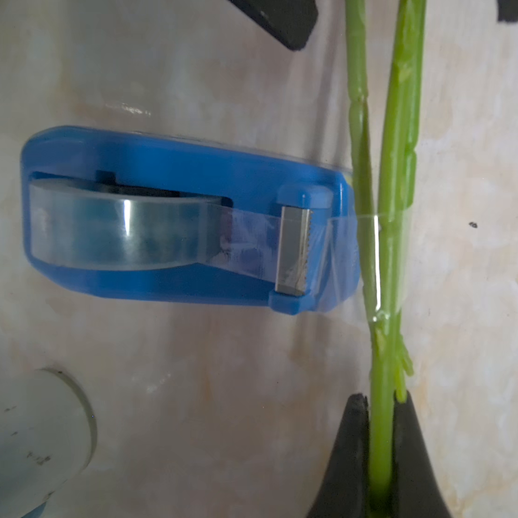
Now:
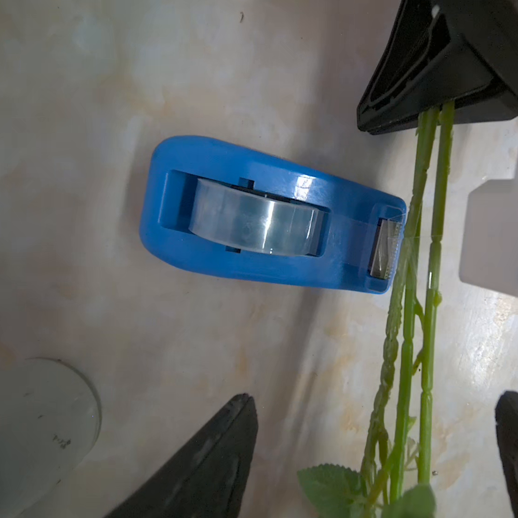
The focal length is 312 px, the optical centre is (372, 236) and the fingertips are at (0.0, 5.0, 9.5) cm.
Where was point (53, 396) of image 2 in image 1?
[36, 411]
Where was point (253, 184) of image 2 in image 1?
[114, 177]
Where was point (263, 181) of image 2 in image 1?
[127, 171]
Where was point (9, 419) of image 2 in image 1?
out of view
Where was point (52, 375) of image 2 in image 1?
[43, 388]
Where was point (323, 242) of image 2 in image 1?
[220, 247]
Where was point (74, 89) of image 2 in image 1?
[34, 104]
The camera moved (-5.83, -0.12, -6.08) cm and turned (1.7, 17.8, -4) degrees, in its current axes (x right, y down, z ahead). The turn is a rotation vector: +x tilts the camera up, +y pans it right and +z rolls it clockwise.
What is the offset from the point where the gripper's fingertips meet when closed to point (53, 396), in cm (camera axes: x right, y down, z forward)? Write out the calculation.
Same point in image 1: (36, 411)
Lens distortion: small
With the camera's turn undone = (36, 411) rotated by (-1.7, -17.8, 4) degrees = (-336, 495)
Shift in x = -336 - 53 = -389 px
Pixels from centre = -336 - 372 = -708 px
Depth = (focal length × move right - pixels from centre × move ahead) / shift = (312 × (-5.83) - (-708) × (-6.08)) / (-389) = (-1818.96 - 4304.64) / (-389) = -6123.6 / (-389) = 15.7 cm
Right of the camera ≈ -16.1 cm
Down from the camera ≈ 7.6 cm
From the fingertips = (right, down, depth) - fingertips = (-16.1, 7.6, 15.7) - (0.0, 5.0, 9.5) = (-16.1, 2.6, 6.2) cm
Would closing now pinch that exact spot? no
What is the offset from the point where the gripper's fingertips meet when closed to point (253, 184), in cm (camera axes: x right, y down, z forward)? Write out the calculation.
Same point in image 1: (114, 177)
Lens distortion: small
With the camera's turn undone = (114, 177) rotated by (-1.7, -17.8, 4) degrees = (-104, 134)
Shift in x = -104 - 253 = -357 px
Pixels from centre = -104 - 372 = -476 px
Depth = (focal length × move right - pixels from centre × move ahead) / shift = (312 × (-5.83) - (-476) × (-6.08)) / (-357) = (-1818.96 - 2894.08) / (-357) = -4713.04 / (-357) = 13.2 cm
Right of the camera = (x - centre x) × depth / focal length = (253 - 372) × 13.2 / 312 = -5.0 cm
Down from the camera = (y - centre y) × depth / focal length = (184 - 236) × 13.2 / 312 = -2.2 cm
From the fingertips = (right, down, depth) - fingertips = (-5.0, -2.2, 13.2) - (0.0, 5.0, 9.5) = (-5.0, -7.2, 3.7) cm
Would closing now pinch that exact spot? no
